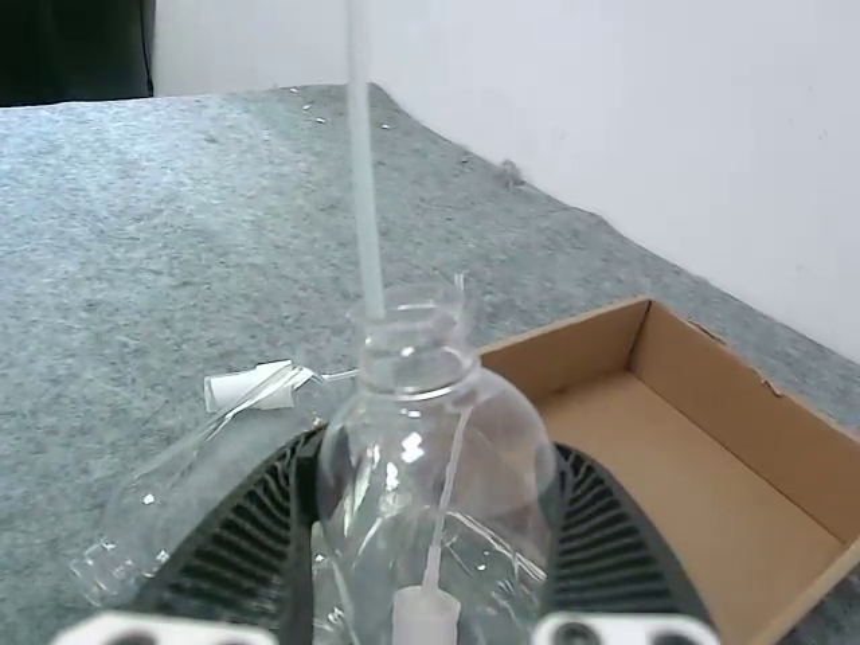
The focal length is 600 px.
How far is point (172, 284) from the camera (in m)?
0.37
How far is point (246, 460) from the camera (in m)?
0.27
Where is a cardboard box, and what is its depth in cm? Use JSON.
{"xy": [742, 476], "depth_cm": 31.9}
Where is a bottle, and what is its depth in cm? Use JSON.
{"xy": [437, 487], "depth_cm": 10.5}
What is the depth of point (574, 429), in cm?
32.6
